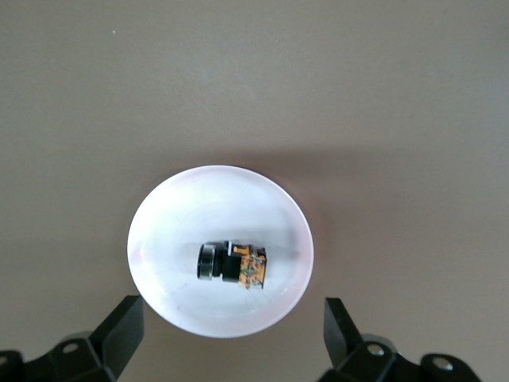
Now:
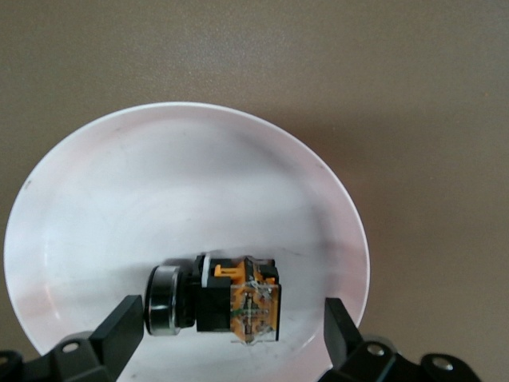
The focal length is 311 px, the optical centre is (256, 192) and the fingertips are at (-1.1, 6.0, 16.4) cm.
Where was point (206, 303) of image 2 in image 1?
[228, 264]
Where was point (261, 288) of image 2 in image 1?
[257, 259]
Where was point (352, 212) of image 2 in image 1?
[306, 227]
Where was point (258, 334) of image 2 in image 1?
[253, 284]
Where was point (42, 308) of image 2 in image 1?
[138, 261]
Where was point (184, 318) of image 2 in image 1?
[217, 271]
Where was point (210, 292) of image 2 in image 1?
[231, 258]
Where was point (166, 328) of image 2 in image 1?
[207, 276]
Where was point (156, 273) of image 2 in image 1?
[204, 248]
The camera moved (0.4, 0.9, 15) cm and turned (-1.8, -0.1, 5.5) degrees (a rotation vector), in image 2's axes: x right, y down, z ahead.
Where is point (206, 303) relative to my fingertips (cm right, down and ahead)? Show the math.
Match in image 1: (228, 264)
Lens distortion: small
Corrected for the turn = (228, 264) rotated by (1.8, 0.1, -5.5) degrees = (235, 256)
Shift in y = 256 - 303 = -47 px
Pixels from centre = 256 - 192 = 64 px
Depth = (focal length × move down - pixels from centre × move ahead) / shift = (311 × 0.9 - 64 × 15) / (-47) = (279.9 - 960) / (-47) = -680.1 / (-47) = 14.5 cm
Right of the camera = (x - centre x) × depth / focal length = (206 - 256) × 14.5 / 311 = -2.3 cm
Down from the camera = (y - centre y) × depth / focal length = (303 - 192) × 14.5 / 311 = 5.2 cm
Offset = (right, down, depth) - fingertips = (-2.3, 5.2, 14.5) - (-1.1, 6.0, 16.4) = (-1.2, -0.8, -1.9) cm
Between the fingers? yes
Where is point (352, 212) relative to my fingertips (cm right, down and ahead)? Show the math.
Match in image 1: (306, 227)
Lens distortion: small
Corrected for the turn = (306, 227) rotated by (1.8, 0.1, -5.5) degrees = (309, 212)
Shift in x = 309 - 352 = -43 px
Pixels from centre = 309 - 256 = 53 px
Depth = (focal length × move right - pixels from centre × move ahead) / shift = (311 × 0.4 - 53 × 15) / (-43) = (124.4 - 795) / (-43) = -670.6 / (-43) = 15.6 cm
Right of the camera = (x - centre x) × depth / focal length = (352 - 256) × 15.6 / 311 = 4.8 cm
Down from the camera = (y - centre y) × depth / focal length = (212 - 192) × 15.6 / 311 = 1.0 cm
Offset = (right, down, depth) - fingertips = (4.8, 1.0, 15.6) - (-1.1, 6.0, 16.4) = (5.9, -5.0, -0.8) cm
Between the fingers? no
